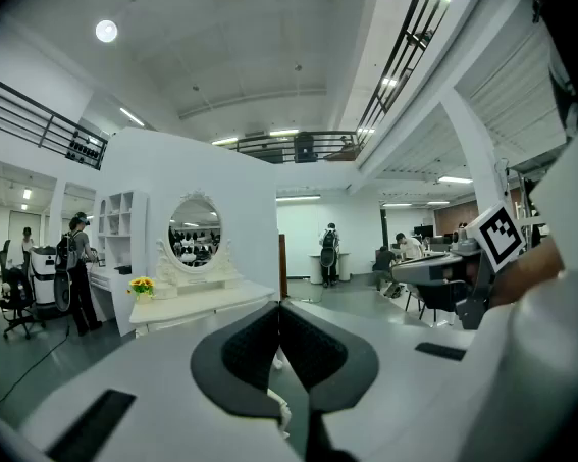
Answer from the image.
**Camera-to-table at (202, 301) range? Report lengths in m.**
about 0.88 m

**depth of the spot at (198, 239)
Report lengths in m.**
about 1.21 m

**In terms of depth, which comes first from the camera: the spot at (343, 117) or the spot at (240, 288)?**
the spot at (240, 288)

**Which is the far one, the spot at (411, 309) or the spot at (331, 121)?**
the spot at (331, 121)

